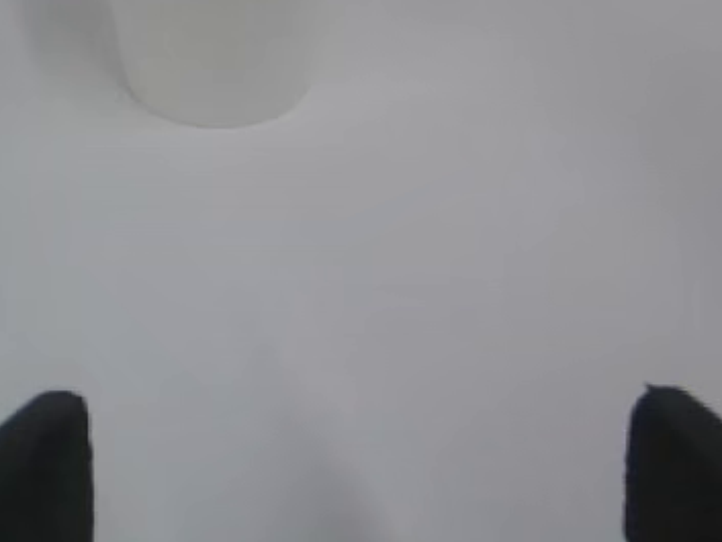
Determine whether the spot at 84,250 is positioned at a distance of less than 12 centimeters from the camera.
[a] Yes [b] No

[b]

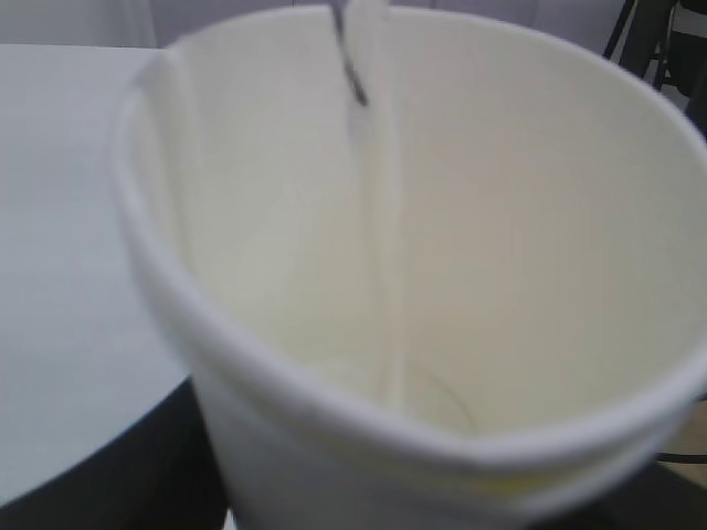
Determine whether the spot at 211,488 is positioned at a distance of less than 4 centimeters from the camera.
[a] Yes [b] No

[b]

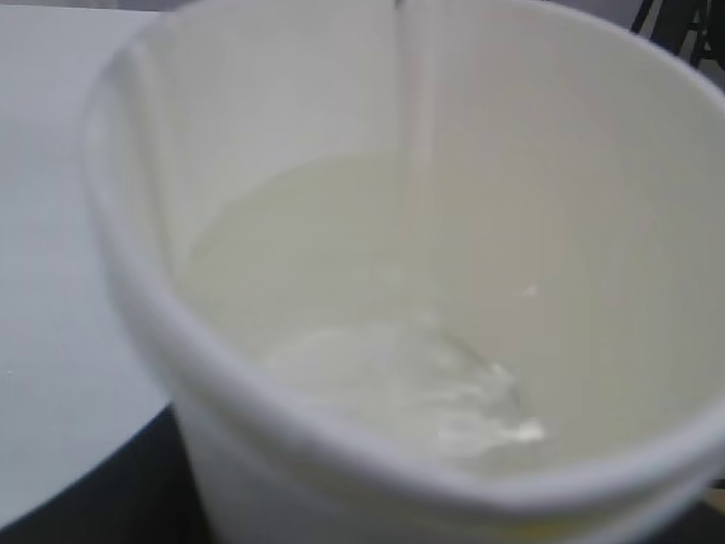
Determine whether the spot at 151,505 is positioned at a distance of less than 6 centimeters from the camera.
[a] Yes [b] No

[b]

